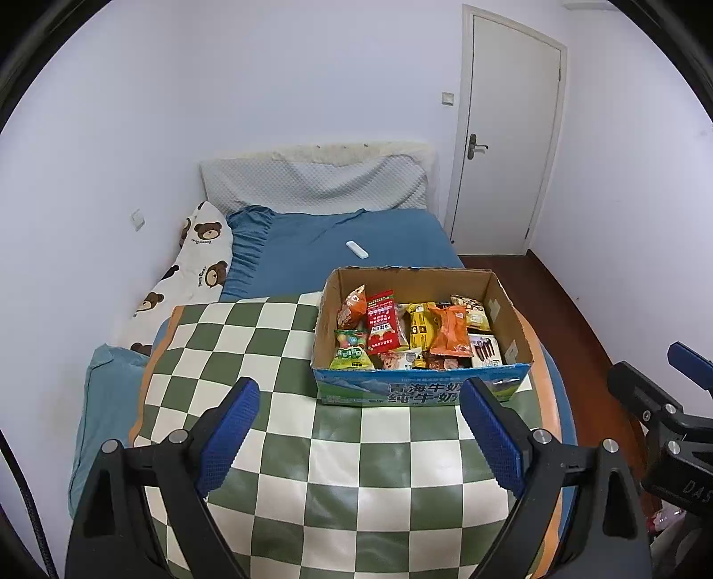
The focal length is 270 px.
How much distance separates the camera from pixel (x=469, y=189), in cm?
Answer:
Roughly 175 centimeters from the viewpoint.
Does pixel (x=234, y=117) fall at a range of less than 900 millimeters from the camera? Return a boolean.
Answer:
false
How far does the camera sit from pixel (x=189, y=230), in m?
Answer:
1.25 meters, roughly.
